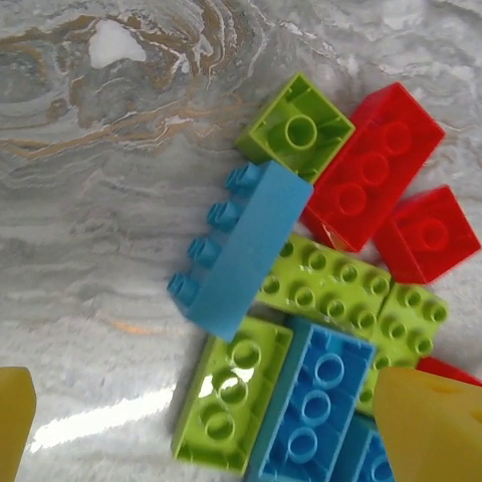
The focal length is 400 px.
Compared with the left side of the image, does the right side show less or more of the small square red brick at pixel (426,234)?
more
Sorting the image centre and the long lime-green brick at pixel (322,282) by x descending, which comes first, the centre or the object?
the object
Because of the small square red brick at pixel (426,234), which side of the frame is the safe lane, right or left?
left
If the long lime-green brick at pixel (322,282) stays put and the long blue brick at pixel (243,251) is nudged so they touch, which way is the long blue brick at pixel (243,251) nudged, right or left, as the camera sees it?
right
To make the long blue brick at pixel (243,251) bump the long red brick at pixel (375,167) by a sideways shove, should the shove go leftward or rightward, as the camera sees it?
rightward
